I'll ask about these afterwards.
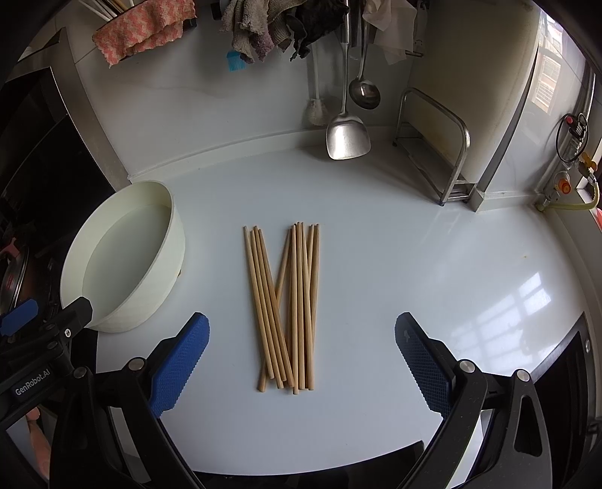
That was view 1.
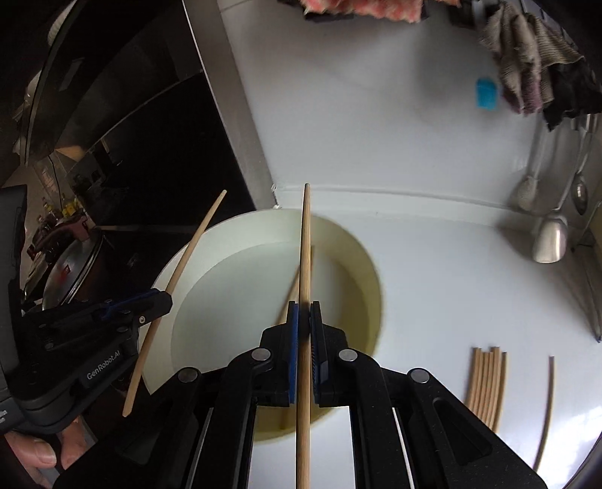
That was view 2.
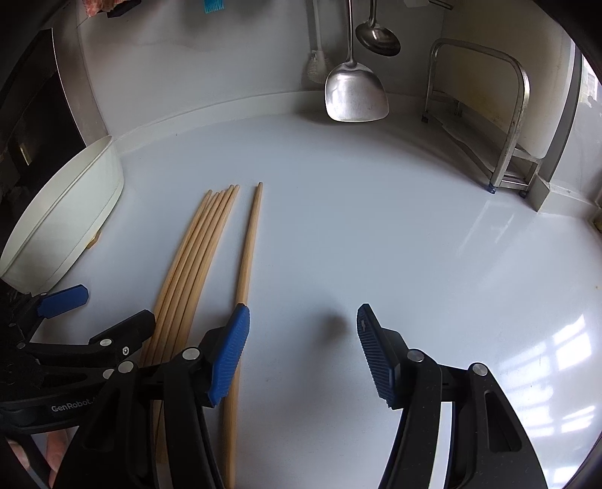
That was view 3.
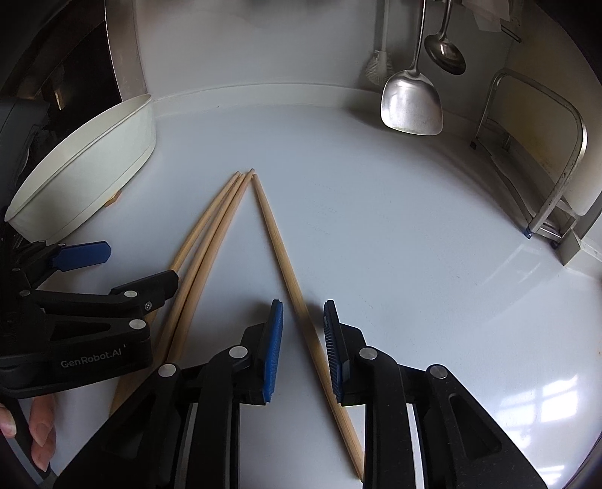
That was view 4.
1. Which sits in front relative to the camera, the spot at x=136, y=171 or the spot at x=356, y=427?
The spot at x=356, y=427 is nearer the lens.
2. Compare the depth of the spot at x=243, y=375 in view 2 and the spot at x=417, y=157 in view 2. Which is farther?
Farther: the spot at x=417, y=157 in view 2
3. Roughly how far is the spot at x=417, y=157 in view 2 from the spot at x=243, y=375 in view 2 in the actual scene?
~36.2 centimetres
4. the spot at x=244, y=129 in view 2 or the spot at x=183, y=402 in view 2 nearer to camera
The nearer one is the spot at x=183, y=402 in view 2.
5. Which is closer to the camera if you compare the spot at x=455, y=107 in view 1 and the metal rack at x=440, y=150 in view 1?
The spot at x=455, y=107 in view 1 is closer to the camera.
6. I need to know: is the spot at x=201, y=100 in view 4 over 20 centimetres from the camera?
yep
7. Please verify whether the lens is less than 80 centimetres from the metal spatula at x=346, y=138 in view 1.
yep
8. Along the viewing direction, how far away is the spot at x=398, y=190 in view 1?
The spot at x=398, y=190 in view 1 sits about 40.2 centimetres away.
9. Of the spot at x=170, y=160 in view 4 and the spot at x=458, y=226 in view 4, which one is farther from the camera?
The farther one is the spot at x=170, y=160 in view 4.
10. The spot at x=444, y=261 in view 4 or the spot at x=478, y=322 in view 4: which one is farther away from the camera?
The spot at x=444, y=261 in view 4, it's more distant.
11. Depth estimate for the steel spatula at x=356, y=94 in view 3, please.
That's 26.3 centimetres.
